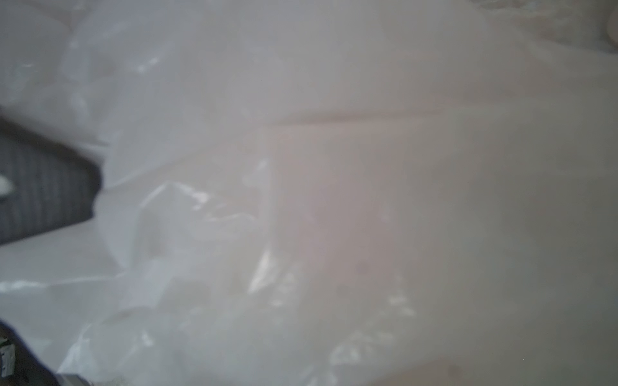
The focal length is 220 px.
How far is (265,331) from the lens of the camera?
201mm

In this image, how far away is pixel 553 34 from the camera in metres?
0.18

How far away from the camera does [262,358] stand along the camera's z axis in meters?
0.20

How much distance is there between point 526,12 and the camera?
0.19 m

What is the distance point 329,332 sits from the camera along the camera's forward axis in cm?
19.1

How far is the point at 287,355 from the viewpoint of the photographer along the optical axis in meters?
0.19
